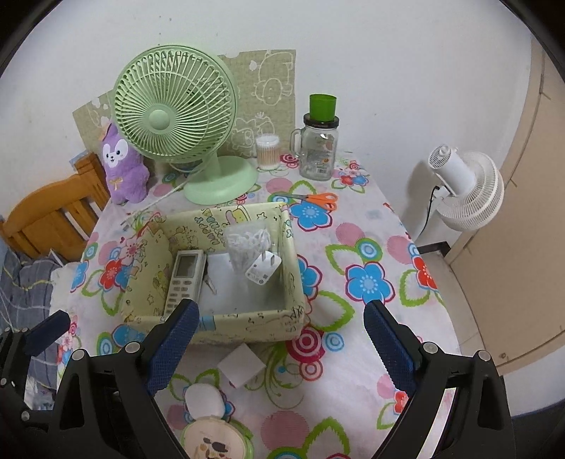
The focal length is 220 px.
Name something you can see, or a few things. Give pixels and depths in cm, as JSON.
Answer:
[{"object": "white block", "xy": [242, 365], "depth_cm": 22.0}, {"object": "white charger plug", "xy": [263, 270], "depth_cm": 25.7}, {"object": "white round puff", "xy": [205, 401], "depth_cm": 19.3}, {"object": "white remote control", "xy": [185, 279], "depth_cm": 28.5}, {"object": "yellow cartoon-print storage box", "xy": [226, 323], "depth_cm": 18.3}, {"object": "purple plush", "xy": [124, 162], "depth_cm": 38.4}]

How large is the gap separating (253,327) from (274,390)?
0.344ft

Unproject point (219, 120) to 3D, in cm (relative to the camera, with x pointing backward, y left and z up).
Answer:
(-27.3, 9.0, 17.8)

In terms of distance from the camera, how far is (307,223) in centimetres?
38.9

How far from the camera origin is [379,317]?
0.300ft

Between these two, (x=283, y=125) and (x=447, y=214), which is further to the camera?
(x=447, y=214)

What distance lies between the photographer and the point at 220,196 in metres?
0.431

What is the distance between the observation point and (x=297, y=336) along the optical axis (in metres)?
0.246

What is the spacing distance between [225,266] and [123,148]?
0.380 metres

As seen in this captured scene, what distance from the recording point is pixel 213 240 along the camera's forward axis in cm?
31.0

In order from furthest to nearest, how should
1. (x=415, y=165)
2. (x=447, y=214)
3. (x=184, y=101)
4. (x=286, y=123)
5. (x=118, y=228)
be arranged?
1. (x=415, y=165)
2. (x=447, y=214)
3. (x=286, y=123)
4. (x=118, y=228)
5. (x=184, y=101)

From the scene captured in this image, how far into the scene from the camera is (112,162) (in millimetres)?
374

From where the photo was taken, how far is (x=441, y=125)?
509 mm

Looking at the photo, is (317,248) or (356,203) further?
(356,203)

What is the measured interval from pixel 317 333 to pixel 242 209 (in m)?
0.191

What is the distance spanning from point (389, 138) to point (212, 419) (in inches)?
29.90

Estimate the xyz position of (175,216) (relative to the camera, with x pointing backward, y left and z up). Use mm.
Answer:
(-274, 145, 35)

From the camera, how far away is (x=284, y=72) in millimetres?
387
